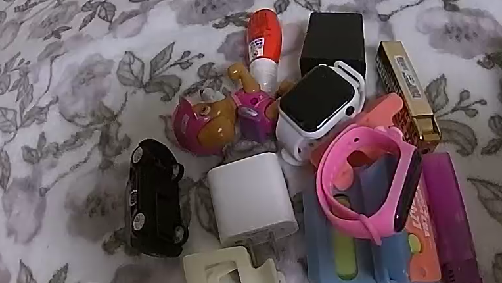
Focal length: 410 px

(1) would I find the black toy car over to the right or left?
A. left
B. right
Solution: A. left
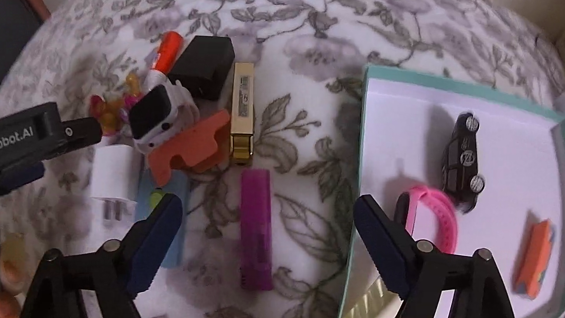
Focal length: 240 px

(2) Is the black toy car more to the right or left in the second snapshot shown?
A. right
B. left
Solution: A. right
